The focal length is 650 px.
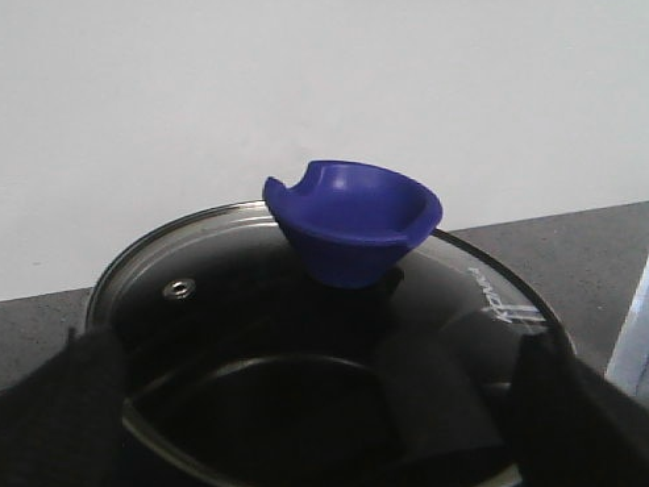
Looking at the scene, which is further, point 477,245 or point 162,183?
point 477,245

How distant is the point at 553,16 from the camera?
54.3cm

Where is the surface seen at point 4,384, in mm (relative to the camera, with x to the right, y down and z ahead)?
(-187, 82, 391)

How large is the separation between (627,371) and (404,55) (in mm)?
281

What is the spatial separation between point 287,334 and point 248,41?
11.00 inches

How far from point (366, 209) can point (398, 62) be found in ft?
1.011

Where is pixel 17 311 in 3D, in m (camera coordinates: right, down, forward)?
(-0.206, 0.045, 0.445)

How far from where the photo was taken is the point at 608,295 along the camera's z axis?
1.806 feet

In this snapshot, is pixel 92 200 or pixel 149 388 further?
pixel 92 200

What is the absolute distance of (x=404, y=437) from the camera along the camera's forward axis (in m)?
0.188

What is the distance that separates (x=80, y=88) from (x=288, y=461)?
1.021 feet

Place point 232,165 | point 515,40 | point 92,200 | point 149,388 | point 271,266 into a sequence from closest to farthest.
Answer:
point 149,388 → point 271,266 → point 92,200 → point 232,165 → point 515,40

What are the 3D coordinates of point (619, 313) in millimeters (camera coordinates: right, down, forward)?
(237, 56, 532)

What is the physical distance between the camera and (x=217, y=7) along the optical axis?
1.377 ft

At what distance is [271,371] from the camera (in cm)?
20.7

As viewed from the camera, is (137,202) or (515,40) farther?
(515,40)

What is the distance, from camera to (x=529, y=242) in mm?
609

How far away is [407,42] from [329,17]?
72mm

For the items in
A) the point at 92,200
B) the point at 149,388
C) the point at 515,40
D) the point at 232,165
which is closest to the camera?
the point at 149,388

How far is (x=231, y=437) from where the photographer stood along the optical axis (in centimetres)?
18.4

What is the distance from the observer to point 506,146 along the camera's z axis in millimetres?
591

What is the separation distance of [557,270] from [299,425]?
43.5 cm

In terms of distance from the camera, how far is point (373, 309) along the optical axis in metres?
0.234
